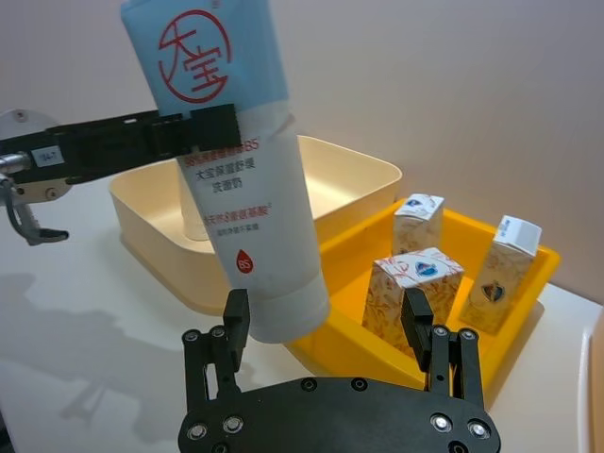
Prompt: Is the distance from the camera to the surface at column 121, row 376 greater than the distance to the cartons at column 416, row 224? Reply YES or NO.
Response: NO.

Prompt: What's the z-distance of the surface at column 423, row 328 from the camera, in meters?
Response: The surface at column 423, row 328 sits about 0.152 meters away.

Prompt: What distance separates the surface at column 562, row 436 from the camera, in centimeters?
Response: Looks like 28.0 centimeters.

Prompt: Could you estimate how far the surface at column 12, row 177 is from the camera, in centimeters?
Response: The surface at column 12, row 177 sits about 19.4 centimeters away.

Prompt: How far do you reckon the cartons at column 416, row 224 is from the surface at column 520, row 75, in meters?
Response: Around 0.209 meters, point to point.

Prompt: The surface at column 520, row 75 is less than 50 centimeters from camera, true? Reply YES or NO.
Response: YES.

